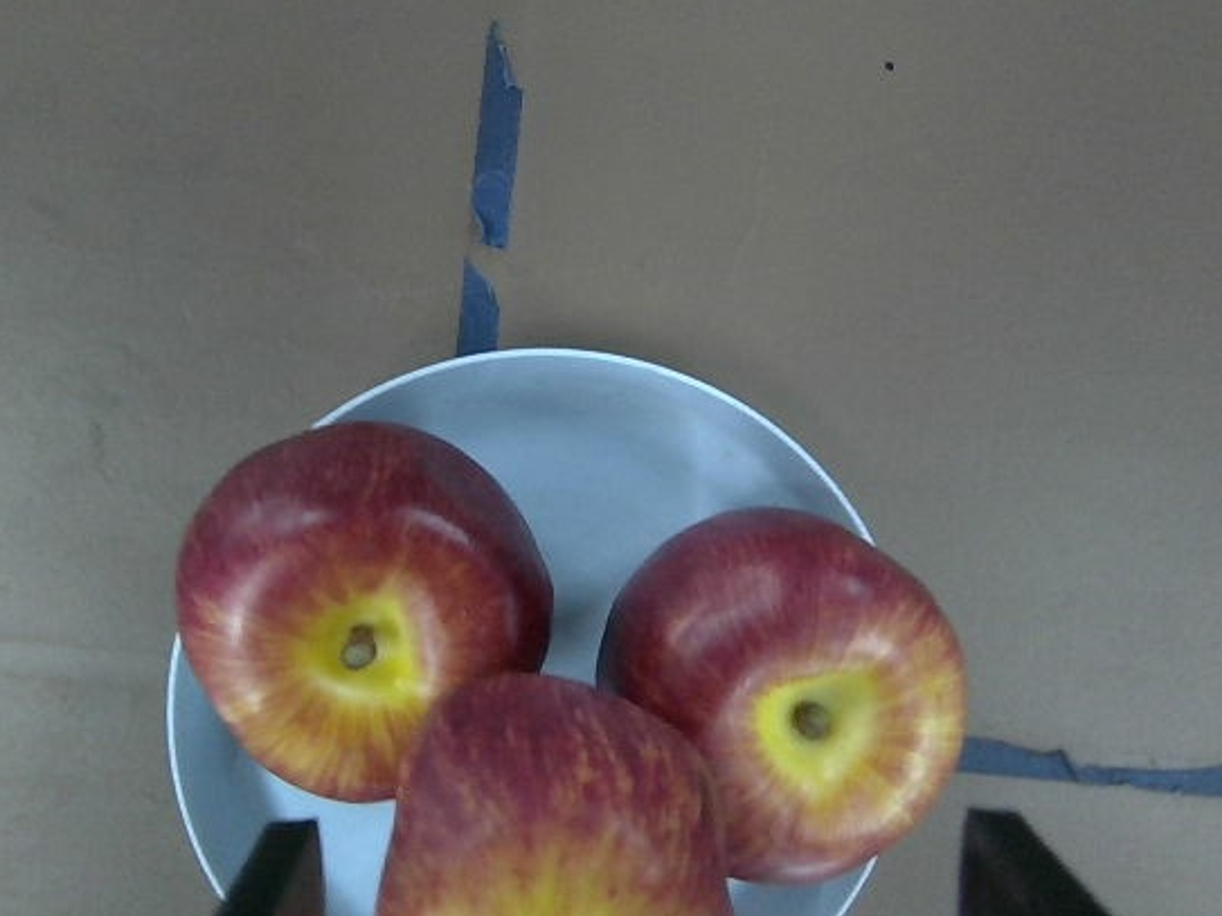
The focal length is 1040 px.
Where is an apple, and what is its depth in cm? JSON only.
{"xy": [361, 572], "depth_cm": 19.5}
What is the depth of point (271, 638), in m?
0.195
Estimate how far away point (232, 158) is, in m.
0.255
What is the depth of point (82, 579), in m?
0.267
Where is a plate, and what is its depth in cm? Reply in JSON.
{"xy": [611, 448], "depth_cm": 26.0}
